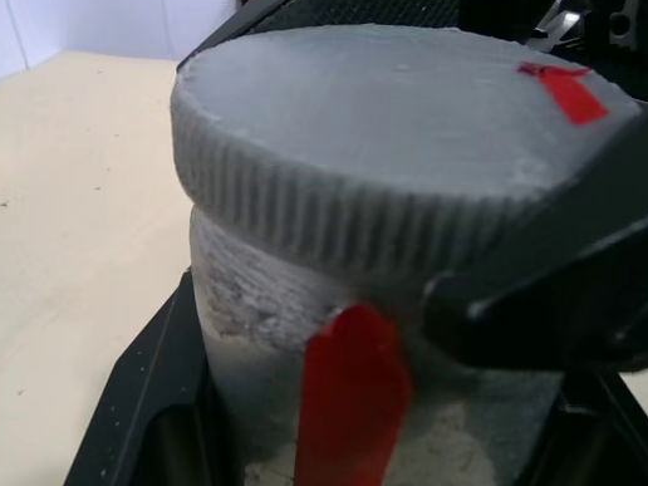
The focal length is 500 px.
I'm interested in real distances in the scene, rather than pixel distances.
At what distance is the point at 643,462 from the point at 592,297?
2.4 cm

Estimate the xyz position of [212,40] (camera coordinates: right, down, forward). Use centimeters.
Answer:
(-1.5, -2.8, 6.7)

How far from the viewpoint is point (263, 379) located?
56 millimetres

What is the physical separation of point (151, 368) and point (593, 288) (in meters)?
0.050

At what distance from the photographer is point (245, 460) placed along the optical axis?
64mm

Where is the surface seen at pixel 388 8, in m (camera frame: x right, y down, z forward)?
(0.010, -0.038, 0.078)

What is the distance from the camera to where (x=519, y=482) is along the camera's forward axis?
2.57 inches

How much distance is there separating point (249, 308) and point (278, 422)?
0.014m

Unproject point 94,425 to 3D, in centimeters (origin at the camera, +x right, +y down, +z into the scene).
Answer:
(-2.6, 2.1, 5.6)

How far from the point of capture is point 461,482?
0.197 feet

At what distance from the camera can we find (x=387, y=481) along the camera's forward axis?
2.28 inches

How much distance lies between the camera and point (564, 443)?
0.062 meters

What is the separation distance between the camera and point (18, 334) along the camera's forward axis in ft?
0.969

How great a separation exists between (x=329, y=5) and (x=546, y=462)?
70 mm

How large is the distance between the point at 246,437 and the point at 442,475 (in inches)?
0.94

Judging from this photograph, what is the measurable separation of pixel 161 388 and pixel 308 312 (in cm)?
2.1

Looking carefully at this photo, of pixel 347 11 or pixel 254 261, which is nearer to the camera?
pixel 254 261

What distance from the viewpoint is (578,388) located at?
0.204 feet

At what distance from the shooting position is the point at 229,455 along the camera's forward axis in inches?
2.60
